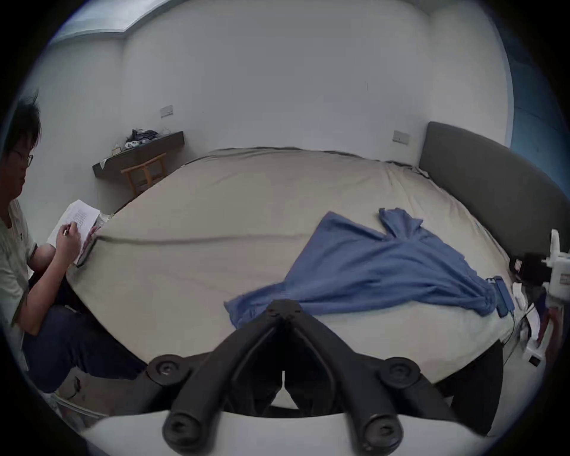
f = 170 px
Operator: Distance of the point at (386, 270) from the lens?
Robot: 34.6 cm
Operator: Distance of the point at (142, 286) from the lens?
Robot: 29.2 cm
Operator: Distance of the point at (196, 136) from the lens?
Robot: 129.2 cm
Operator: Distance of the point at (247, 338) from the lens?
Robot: 6.7 cm
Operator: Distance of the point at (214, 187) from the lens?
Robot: 70.2 cm
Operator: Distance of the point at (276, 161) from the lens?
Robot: 100.3 cm
